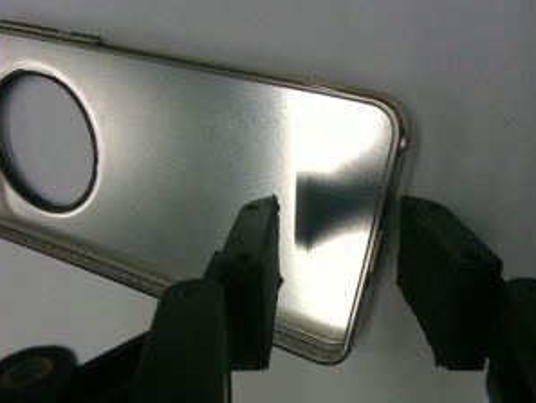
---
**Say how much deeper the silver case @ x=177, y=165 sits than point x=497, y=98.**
Roughly 4.9 cm

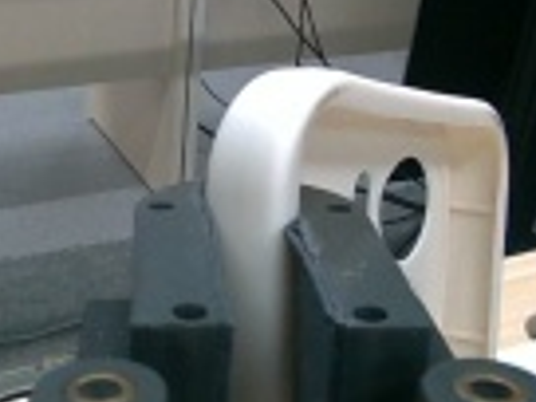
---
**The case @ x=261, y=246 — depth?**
Roughly 10.1 cm

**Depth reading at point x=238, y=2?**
Roughly 172.6 cm

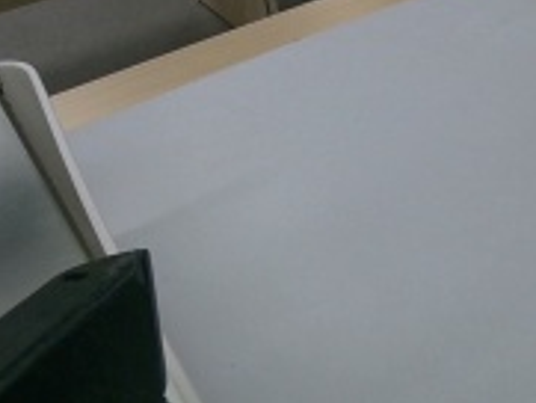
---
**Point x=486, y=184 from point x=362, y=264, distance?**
Roughly 8.1 cm

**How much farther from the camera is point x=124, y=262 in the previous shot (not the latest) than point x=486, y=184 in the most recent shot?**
142.9 cm

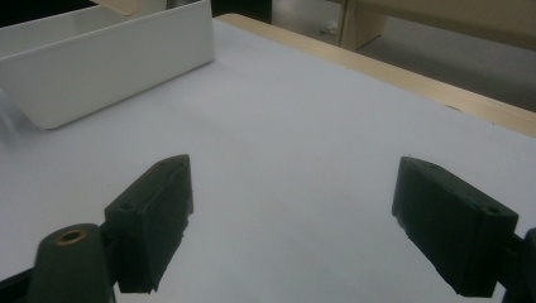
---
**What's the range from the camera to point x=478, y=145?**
Roughly 29.4 cm

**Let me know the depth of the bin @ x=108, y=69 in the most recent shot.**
Roughly 33.4 cm

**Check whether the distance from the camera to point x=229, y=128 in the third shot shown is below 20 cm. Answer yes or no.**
No

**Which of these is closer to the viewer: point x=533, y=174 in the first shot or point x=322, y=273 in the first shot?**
Point x=533, y=174 in the first shot

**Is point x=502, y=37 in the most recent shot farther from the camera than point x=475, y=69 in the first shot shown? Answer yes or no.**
Yes

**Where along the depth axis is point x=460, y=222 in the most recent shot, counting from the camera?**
Roughly 6.8 cm

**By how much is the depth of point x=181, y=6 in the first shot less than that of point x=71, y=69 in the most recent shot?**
18.5 cm

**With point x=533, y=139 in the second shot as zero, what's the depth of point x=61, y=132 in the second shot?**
Roughly 71.8 cm

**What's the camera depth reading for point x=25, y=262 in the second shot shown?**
Roughly 170.6 cm

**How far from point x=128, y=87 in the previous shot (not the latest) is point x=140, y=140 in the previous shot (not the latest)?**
Roughly 11.9 cm

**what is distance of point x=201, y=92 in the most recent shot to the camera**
Roughly 38.3 cm

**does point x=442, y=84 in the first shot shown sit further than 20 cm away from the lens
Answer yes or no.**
No

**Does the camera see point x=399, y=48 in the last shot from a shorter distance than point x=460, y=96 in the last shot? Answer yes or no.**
No

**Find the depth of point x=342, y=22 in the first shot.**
Roughly 10.1 cm

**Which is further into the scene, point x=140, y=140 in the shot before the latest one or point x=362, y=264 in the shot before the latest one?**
Point x=140, y=140 in the shot before the latest one

